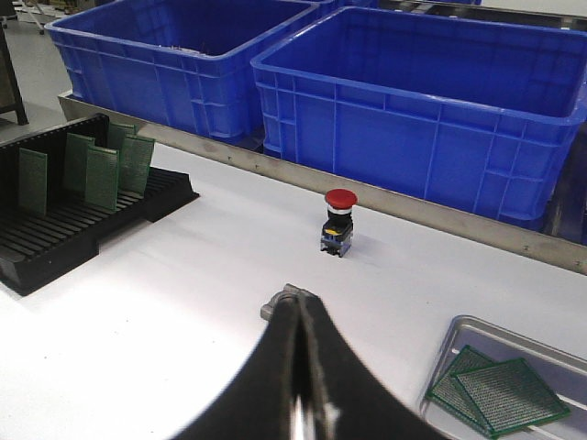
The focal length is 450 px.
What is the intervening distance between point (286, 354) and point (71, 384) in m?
0.38

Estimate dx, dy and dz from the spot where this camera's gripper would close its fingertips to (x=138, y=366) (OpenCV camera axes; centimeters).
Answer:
(-14.0, 10.9, 29.3)

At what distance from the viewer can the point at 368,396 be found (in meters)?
0.07

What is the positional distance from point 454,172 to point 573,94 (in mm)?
236

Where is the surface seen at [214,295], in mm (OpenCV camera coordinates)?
(-83, 93, 490)

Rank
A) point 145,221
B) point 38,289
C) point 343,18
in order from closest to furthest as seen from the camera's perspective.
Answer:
point 38,289
point 145,221
point 343,18

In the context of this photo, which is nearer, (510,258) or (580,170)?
(510,258)

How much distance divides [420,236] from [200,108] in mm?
408

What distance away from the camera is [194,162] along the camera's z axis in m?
0.77

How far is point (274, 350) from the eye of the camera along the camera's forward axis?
8.7 cm

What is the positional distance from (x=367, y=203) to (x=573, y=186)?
0.927 feet

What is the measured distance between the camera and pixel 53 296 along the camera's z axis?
0.48 m

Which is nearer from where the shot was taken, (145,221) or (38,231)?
(38,231)

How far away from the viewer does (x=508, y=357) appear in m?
0.43

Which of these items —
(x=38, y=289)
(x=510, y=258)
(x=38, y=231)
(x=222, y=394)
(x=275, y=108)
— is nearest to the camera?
(x=222, y=394)

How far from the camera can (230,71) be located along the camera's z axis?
694 millimetres

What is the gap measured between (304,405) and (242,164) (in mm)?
676

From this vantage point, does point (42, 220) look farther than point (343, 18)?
No

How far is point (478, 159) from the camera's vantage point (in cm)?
54.6

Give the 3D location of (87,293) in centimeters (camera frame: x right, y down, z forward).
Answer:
(-21.8, 9.0, 48.8)

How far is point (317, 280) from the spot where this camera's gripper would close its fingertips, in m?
0.41

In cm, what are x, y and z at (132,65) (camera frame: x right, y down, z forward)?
(-26.8, -24.4, 77.1)

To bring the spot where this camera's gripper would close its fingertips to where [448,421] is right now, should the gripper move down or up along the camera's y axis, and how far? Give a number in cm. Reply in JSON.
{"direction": "down", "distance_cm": 14.0}

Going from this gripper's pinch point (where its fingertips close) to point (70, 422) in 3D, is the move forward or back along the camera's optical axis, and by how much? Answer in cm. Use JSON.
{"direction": "forward", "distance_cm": 24.4}

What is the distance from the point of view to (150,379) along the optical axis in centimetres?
39.8

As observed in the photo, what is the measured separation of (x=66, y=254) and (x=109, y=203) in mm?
83

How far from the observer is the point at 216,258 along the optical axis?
21.45 inches
